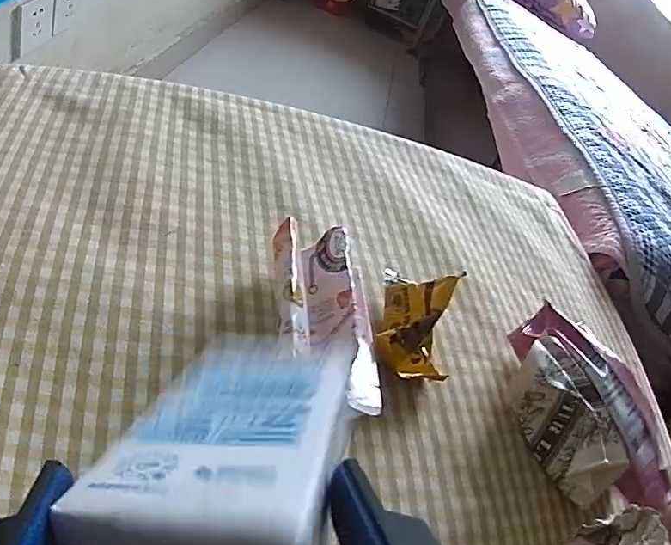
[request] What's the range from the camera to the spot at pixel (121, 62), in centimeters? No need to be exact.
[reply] 99
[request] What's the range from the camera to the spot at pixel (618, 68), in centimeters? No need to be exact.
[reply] 235
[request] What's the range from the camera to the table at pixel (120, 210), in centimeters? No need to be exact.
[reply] 27
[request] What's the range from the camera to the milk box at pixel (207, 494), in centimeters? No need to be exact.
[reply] 9
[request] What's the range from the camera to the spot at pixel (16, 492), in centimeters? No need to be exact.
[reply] 15
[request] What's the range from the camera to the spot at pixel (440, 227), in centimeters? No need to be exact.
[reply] 40
